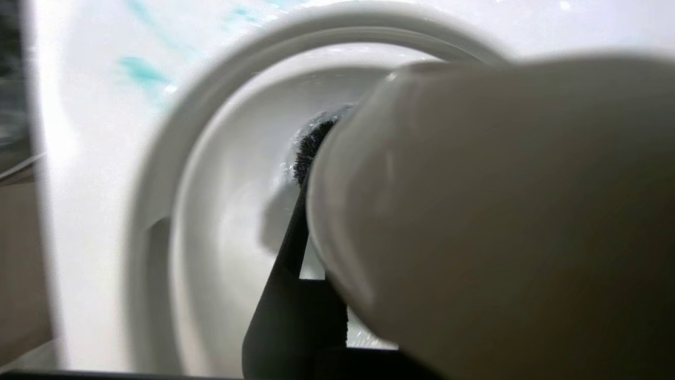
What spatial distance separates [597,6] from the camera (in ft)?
0.691

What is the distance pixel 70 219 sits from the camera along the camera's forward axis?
0.755 feet

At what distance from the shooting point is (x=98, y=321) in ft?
0.779

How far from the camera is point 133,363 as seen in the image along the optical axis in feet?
0.800

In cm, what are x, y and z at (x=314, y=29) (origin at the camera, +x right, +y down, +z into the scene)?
(-1.4, -9.6, 23.3)

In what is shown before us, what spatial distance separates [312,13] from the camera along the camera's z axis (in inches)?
8.43

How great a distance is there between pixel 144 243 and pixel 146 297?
3.7cm

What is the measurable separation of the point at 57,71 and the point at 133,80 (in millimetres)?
44

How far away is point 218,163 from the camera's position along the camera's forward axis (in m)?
0.313

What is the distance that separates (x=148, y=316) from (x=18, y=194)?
485 mm

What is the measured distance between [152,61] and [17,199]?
20.73 inches

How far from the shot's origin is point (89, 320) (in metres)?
0.238

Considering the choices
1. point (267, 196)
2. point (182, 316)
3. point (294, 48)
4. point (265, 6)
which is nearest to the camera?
point (265, 6)

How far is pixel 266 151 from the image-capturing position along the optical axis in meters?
0.342

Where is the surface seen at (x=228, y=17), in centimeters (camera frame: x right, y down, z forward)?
(-6.0, -9.5, 21.3)

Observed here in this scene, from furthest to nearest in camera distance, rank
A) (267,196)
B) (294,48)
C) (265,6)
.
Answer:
(267,196) > (294,48) > (265,6)

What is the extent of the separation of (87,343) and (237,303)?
134mm

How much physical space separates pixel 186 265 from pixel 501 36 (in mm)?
270

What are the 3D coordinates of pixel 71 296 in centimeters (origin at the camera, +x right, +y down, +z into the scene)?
(-16.3, 6.5, 23.6)

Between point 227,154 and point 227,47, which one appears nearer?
point 227,47

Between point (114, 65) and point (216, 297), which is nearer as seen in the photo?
point (114, 65)

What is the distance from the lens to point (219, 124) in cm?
29.0
